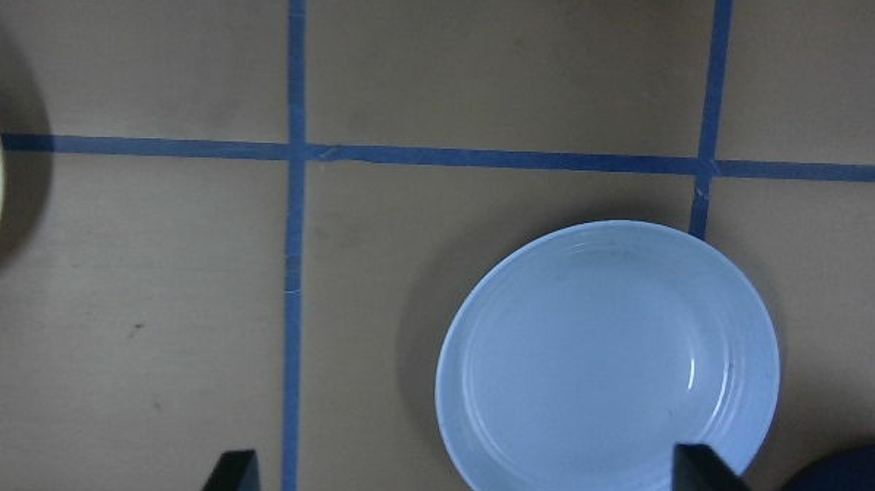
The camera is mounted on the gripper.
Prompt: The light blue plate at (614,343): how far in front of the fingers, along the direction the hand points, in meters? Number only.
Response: 0.250

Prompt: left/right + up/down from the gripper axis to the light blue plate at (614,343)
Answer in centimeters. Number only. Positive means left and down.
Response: (-11.1, 4.6)

